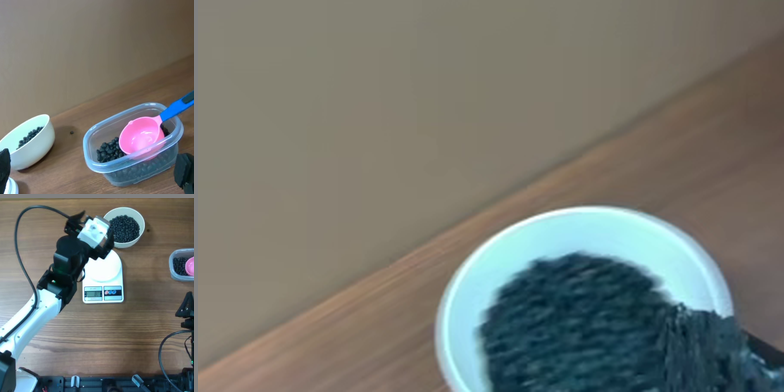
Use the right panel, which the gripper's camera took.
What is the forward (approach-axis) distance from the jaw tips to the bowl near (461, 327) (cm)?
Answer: Approx. 21.1 centimetres.
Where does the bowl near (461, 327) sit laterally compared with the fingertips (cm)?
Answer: Right 2.8 centimetres.
